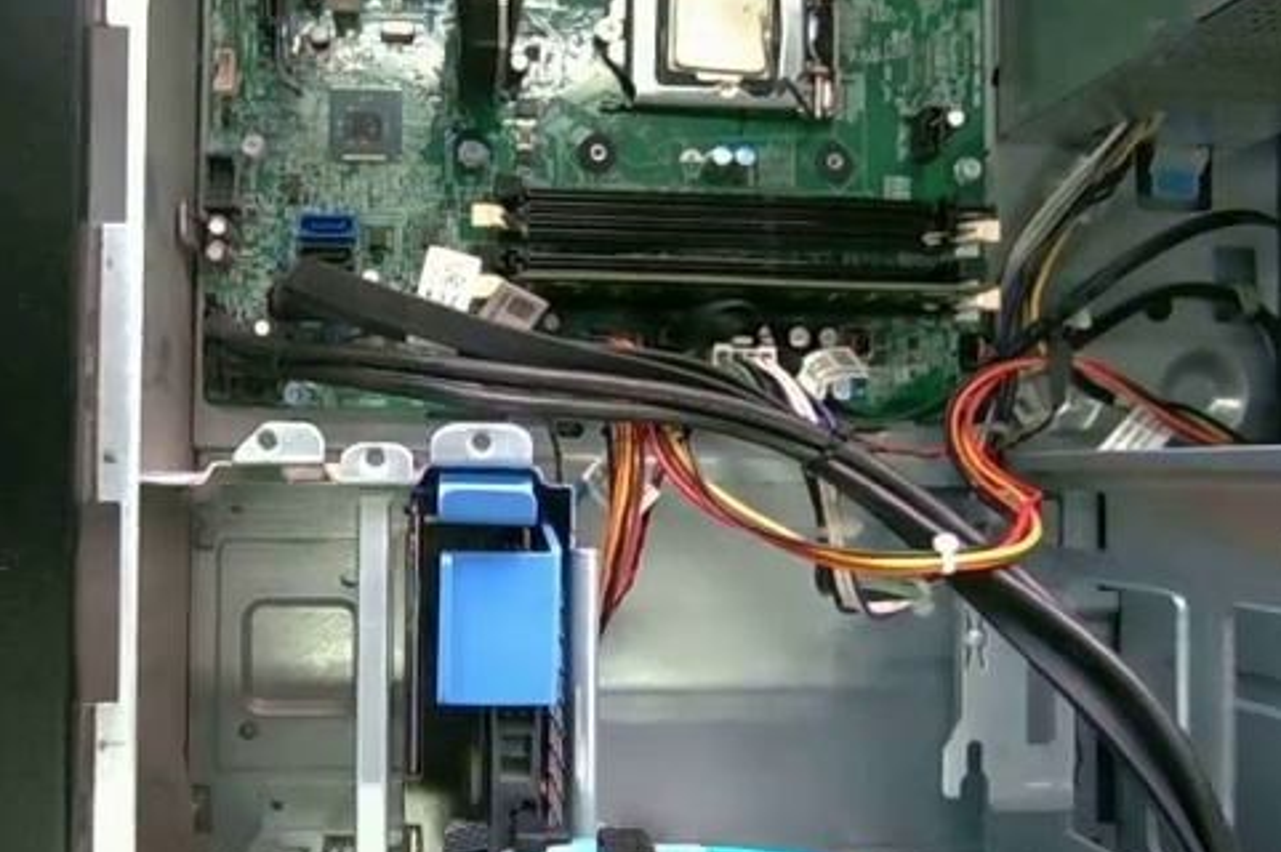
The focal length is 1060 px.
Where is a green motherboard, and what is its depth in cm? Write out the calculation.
Location: (342, 110)
Edges: (203, 62), (986, 62)
Size in pixels = 986 − 203 = 783 px
True size ≈ 24.6 cm
Depth = focal length × true size ÷ size in pixels = 1060 × 24.6 ÷ 783 = 33.3 cm
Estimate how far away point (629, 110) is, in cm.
32.4
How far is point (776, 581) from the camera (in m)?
0.343
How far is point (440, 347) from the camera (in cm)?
25.4
